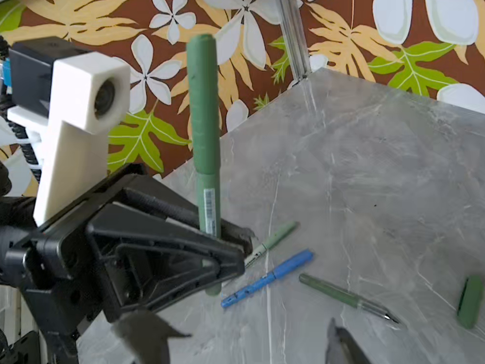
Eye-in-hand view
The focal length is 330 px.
If the goal is to get the dark green pen at [338, 292] farther from the photo's vertical midline, should I tap its left or right side? Answer: Left
Relative to the gripper in the camera image, which side does the dark green pen at [338, 292] leave unoccupied, left or right? Answer: Left
